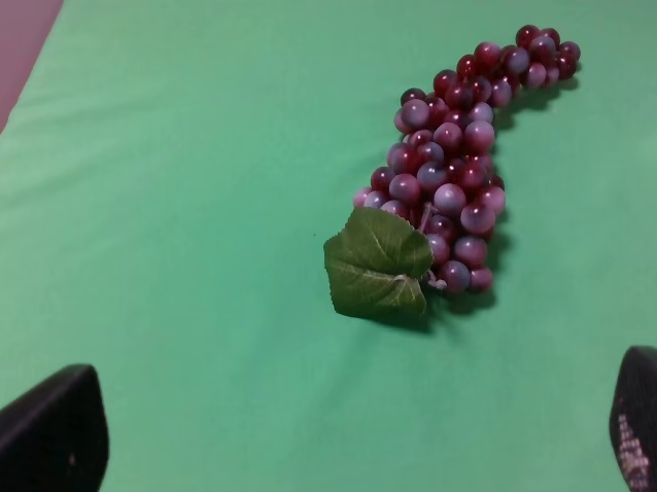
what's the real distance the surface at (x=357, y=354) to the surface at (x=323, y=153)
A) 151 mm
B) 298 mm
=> A
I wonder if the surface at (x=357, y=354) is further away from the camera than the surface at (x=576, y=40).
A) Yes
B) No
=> B
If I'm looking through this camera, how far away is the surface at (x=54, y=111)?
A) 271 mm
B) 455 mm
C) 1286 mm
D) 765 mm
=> B
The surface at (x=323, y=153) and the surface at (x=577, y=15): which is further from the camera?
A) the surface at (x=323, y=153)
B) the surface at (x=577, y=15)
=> B
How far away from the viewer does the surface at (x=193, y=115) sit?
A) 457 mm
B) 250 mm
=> A
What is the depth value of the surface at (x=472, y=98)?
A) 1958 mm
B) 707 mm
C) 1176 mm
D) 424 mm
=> D
